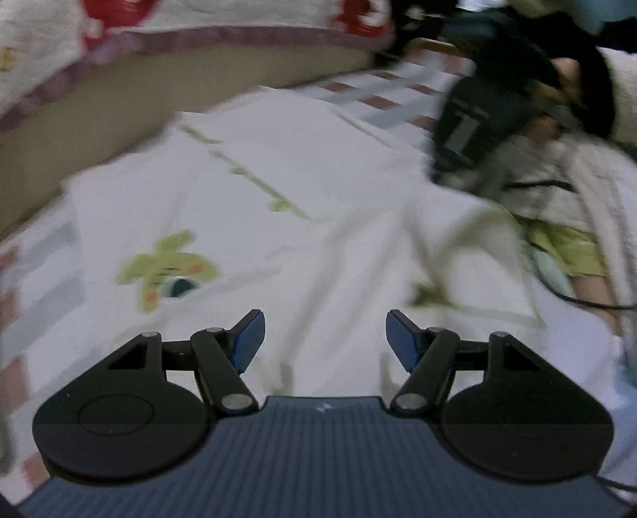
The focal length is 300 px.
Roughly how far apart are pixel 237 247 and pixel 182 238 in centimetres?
7.2

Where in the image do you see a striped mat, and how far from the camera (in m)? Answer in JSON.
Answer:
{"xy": [382, 101], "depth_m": 0.602}

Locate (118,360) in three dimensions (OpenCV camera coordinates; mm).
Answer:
(-64, 32, 74)

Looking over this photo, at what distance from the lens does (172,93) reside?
0.48 m

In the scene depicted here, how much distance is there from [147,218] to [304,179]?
0.22 metres

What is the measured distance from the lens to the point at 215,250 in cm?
32.5

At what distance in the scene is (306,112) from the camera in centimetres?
53.1

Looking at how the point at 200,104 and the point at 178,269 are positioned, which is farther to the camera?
the point at 200,104

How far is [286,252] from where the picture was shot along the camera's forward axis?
13.00 inches

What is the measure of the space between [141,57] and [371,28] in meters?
0.59

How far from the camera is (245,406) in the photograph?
0.198 feet

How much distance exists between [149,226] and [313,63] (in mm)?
586

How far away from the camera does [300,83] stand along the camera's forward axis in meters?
0.66

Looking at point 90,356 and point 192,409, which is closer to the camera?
point 192,409

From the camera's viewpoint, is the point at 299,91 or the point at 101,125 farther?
the point at 299,91

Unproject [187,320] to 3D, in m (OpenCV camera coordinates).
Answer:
(-0.130, 0.061, 0.264)

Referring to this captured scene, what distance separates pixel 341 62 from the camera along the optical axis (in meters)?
0.70

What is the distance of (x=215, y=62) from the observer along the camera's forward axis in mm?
490
